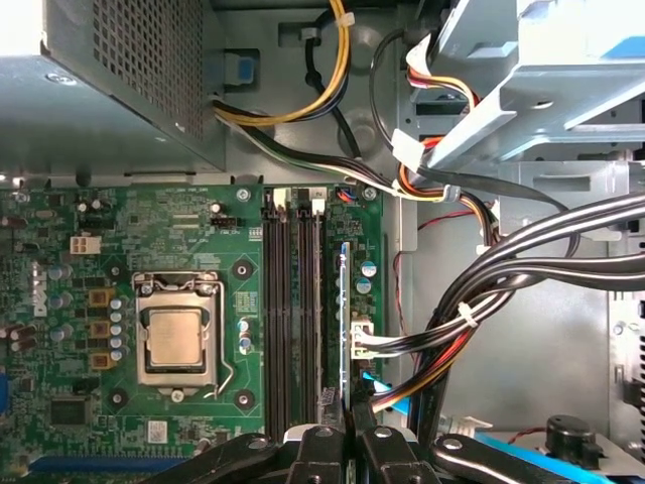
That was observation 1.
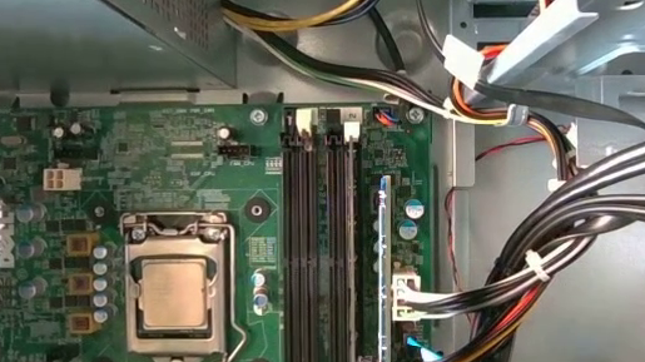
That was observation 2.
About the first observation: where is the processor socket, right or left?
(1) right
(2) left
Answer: (2) left
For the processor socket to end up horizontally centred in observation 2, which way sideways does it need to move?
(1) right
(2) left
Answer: (1) right
